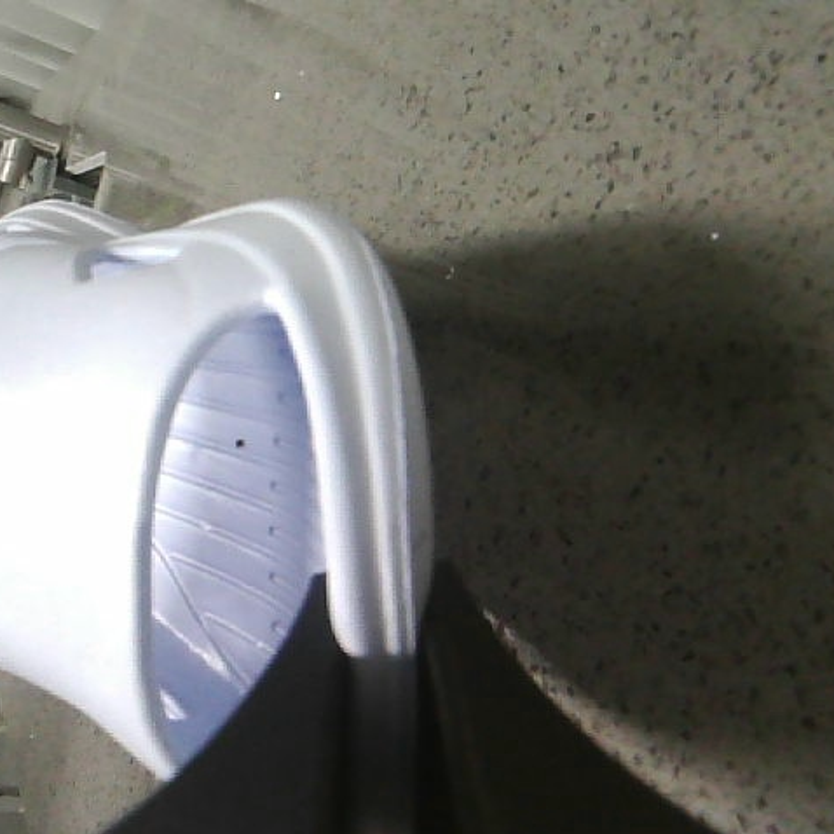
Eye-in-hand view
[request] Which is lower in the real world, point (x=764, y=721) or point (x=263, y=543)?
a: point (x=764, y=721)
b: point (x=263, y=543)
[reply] a
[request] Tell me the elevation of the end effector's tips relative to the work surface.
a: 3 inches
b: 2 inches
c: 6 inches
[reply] a
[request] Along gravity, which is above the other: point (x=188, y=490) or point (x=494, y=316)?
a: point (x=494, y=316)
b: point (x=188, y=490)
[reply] b
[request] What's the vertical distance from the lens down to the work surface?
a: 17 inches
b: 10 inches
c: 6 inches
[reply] c
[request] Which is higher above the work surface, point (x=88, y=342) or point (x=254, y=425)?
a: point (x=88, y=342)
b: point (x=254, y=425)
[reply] a
